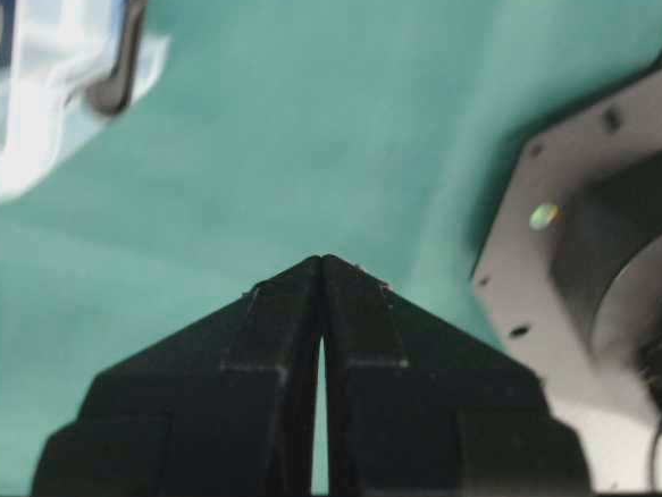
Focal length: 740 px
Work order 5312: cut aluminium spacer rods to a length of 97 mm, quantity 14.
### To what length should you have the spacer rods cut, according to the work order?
97 mm

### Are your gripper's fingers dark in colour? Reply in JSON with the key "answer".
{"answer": "yes"}

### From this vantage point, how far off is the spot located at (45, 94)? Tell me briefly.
About 9.7 inches from the camera.

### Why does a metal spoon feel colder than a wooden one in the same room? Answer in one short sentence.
Metal conducts heat away from your skin faster than wood does.

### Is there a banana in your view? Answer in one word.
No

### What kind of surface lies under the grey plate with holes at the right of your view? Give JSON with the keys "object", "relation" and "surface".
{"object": "grey plate with holes", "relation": "on", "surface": "green surface"}

